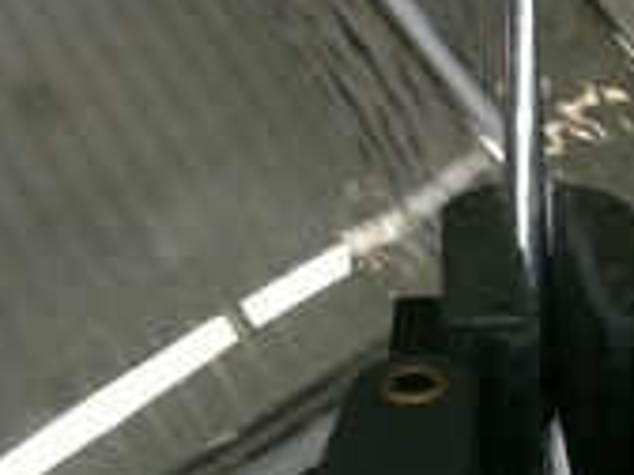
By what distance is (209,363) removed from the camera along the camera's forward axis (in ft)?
0.772

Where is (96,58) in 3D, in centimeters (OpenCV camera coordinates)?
(-6.7, -5.6, 26.8)

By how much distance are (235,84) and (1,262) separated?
84 mm

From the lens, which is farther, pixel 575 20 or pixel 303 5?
pixel 303 5

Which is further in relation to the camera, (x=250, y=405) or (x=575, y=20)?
(x=250, y=405)

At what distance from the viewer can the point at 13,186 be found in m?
0.252

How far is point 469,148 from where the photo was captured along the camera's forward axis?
187mm

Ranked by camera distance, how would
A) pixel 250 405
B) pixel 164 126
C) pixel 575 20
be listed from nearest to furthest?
pixel 575 20, pixel 250 405, pixel 164 126

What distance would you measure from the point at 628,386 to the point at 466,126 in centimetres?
11.8

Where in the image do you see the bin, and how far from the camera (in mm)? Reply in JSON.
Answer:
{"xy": [47, 122], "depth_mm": 260}

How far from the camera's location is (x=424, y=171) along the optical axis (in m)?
0.218

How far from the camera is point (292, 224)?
250 mm

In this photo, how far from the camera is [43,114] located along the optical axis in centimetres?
26.0

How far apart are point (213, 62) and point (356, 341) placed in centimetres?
10.1

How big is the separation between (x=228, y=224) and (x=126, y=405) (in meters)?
0.057

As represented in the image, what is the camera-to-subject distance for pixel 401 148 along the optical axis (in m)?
0.223

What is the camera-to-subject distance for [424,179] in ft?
0.723

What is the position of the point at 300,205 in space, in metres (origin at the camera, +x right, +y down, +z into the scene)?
(-0.004, -0.010, 0.252)
